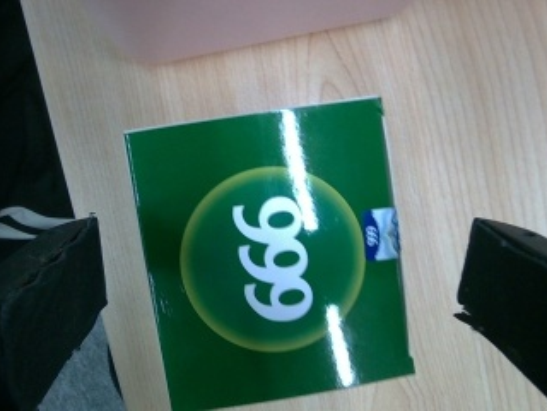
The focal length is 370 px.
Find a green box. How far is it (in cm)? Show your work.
Pixel: (269, 226)
Opposite edges: (150, 273), (397, 237)
Apparent size = √((397 - 150)² + (273 - 237)²) = 250 px
Actual size ≈ 7.3 cm
Distance from the camera = focal length · actual size / apparent size = 370 · 7.3 / 250 = 10.8 cm
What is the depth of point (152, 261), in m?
0.107
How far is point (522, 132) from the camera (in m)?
0.188
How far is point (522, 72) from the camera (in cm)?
18.6
